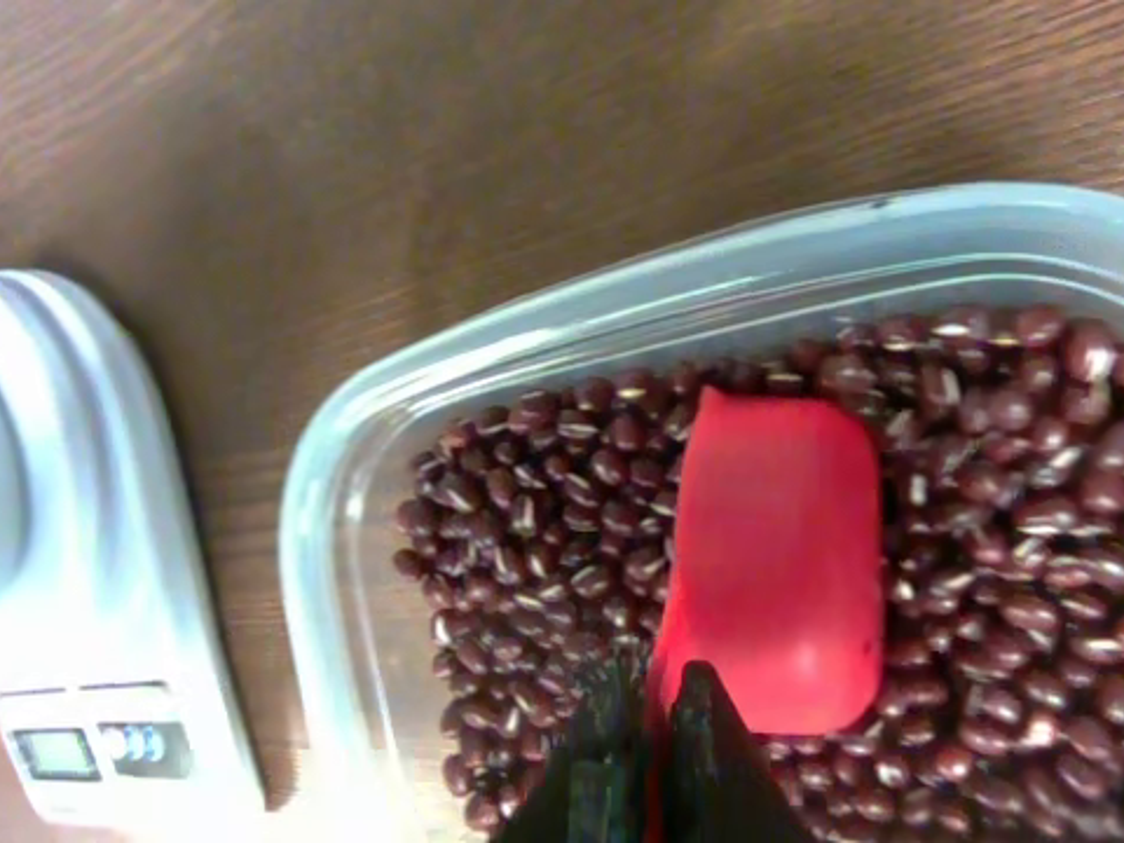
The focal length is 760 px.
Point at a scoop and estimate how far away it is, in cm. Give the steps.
Pixel: (773, 617)
Endpoints: (674, 548), (878, 580)
Span in the image = √((878 - 674)² + (580 - 548)²) = 206 px
Real span ≈ 3.0 cm
Depth = focal length × real span / span in the image = 760 × 3.0 / 206 = 11.1 cm
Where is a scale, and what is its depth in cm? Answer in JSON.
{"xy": [64, 563], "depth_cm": 25.7}
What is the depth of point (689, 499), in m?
0.12
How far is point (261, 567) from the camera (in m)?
0.27
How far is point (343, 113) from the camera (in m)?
0.22
